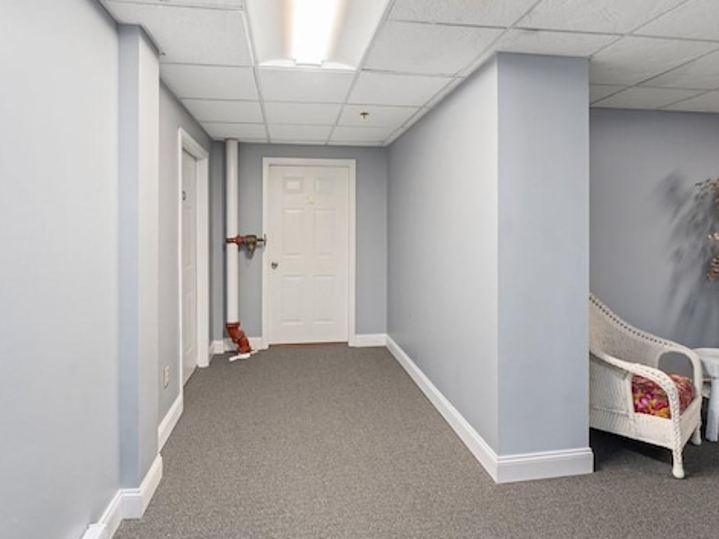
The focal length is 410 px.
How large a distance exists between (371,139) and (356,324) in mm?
2008

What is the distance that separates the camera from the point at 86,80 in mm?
1456

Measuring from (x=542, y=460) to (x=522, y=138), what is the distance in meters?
1.71

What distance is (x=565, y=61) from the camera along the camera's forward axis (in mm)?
2171

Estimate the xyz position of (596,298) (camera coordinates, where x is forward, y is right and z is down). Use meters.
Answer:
(2.93, 1.62, 0.19)

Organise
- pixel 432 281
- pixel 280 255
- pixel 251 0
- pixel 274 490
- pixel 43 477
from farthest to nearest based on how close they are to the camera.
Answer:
pixel 280 255, pixel 432 281, pixel 274 490, pixel 251 0, pixel 43 477

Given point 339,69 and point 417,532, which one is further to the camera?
point 339,69

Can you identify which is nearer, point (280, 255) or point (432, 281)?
point (432, 281)

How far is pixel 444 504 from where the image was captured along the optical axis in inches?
80.5

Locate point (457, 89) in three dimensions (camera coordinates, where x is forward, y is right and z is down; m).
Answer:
(2.63, 0.63, -1.18)

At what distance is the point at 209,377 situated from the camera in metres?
3.58

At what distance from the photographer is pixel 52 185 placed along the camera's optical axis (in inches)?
49.9

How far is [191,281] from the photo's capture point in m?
3.58

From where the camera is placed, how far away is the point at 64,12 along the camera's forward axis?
4.25ft

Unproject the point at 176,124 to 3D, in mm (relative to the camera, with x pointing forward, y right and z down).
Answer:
(2702, -1279, -1013)

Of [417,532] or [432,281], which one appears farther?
[432,281]

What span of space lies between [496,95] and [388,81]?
2.23 feet

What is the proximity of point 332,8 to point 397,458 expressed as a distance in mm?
2375

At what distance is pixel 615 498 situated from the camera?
2132mm

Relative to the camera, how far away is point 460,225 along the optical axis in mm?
2635

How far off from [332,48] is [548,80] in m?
1.16

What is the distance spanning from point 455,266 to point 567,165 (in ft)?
2.90

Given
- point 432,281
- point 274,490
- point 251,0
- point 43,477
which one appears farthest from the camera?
point 432,281
